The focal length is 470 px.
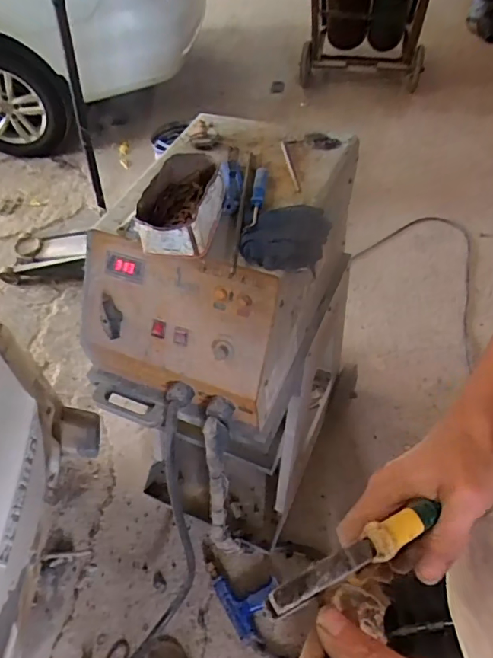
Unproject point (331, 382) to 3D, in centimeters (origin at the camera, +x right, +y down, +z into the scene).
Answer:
(26.4, 16.7, 145.5)

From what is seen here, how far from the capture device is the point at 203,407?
0.859 meters

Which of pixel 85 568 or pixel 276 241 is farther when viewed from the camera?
pixel 85 568

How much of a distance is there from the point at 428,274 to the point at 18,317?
5.629ft

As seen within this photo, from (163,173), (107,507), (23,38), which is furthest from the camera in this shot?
(23,38)

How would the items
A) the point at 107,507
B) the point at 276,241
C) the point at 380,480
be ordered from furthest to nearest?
the point at 107,507, the point at 276,241, the point at 380,480

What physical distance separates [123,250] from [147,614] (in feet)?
3.317

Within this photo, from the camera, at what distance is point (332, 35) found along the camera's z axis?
6.496ft

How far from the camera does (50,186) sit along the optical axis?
7.610 ft

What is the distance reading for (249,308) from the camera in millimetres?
725

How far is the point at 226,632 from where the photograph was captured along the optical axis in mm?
1212

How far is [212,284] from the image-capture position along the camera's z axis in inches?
29.15

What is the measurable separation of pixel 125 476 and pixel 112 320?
2.842 feet

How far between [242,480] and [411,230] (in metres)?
1.381

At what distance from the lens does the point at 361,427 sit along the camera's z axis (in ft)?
4.927

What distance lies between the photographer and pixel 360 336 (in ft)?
5.613

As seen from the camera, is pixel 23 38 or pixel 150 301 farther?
pixel 23 38

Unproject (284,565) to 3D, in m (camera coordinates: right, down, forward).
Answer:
(0.108, 0.664, 1.312)

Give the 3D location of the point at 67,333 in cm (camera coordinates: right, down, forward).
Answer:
(-72.9, 1.7, 189.8)

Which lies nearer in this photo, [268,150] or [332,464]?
[268,150]

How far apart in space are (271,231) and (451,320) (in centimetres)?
136.2

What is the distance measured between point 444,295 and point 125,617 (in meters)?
1.597

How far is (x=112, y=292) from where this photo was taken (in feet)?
2.683
